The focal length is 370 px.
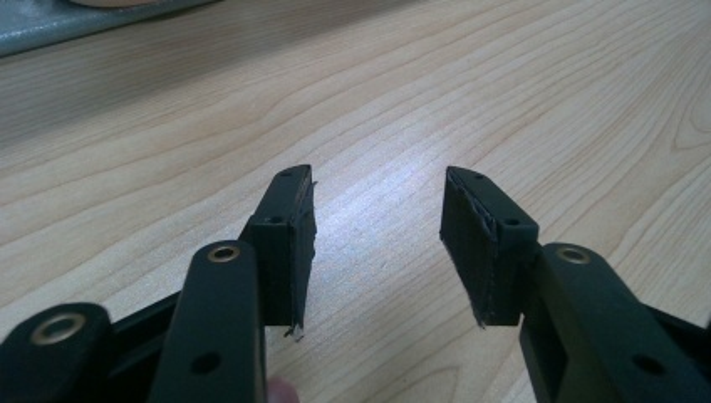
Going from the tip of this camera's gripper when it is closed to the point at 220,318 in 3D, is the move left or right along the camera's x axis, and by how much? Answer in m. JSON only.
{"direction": "left", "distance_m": 0.027}

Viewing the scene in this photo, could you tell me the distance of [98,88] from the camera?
0.483ft

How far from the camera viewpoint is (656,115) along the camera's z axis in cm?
20.9

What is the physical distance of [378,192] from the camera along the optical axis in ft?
0.489

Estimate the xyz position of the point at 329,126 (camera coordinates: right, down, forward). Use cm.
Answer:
(-1.1, -3.3, 16.0)

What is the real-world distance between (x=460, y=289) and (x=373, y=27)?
14.5 centimetres

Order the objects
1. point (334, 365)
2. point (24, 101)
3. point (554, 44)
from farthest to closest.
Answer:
point (554, 44) > point (24, 101) > point (334, 365)

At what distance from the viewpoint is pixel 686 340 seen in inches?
2.40

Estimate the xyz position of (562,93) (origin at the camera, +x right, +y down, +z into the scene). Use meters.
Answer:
(0.116, -0.061, 0.202)

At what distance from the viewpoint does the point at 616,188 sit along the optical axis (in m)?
0.175

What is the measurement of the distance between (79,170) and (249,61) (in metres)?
0.084

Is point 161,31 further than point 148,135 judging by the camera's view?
Yes

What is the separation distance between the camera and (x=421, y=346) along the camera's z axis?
123 millimetres

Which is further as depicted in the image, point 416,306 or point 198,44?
point 198,44

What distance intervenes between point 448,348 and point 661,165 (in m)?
0.159

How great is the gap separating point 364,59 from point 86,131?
126 millimetres

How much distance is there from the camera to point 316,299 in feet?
0.407

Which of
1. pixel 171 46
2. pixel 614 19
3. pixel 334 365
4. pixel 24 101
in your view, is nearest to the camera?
pixel 334 365

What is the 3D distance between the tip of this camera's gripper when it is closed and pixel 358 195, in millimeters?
39

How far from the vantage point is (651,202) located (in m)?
0.175

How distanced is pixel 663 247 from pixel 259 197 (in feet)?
0.585

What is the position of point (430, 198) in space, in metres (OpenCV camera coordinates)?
(0.031, -0.001, 0.152)

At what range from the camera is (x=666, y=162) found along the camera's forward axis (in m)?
0.191

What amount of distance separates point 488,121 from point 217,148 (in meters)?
0.128

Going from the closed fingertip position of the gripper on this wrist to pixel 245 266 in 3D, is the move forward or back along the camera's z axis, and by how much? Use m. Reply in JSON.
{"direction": "back", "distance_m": 0.036}

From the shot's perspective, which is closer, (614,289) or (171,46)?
(614,289)

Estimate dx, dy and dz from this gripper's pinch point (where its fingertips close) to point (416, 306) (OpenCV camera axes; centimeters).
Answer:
(1.7, 4.2, 2.2)
